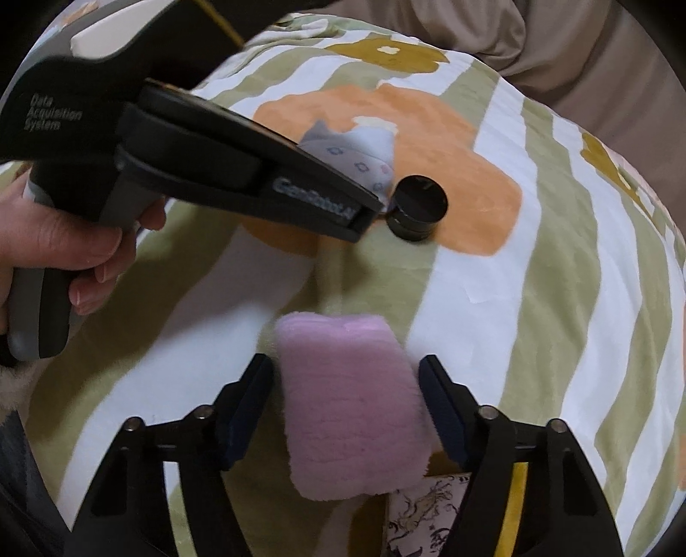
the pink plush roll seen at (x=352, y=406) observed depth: 0.085 m
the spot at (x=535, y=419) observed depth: 0.122 m
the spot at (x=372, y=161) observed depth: 0.142 m
